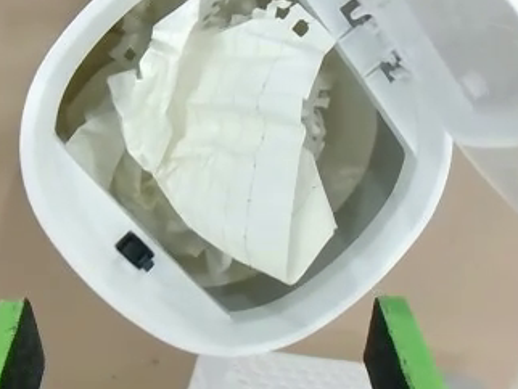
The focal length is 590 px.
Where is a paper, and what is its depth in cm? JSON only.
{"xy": [211, 108], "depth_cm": 16.8}
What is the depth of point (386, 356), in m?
0.128
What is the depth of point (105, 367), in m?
0.325
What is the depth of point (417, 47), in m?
0.147
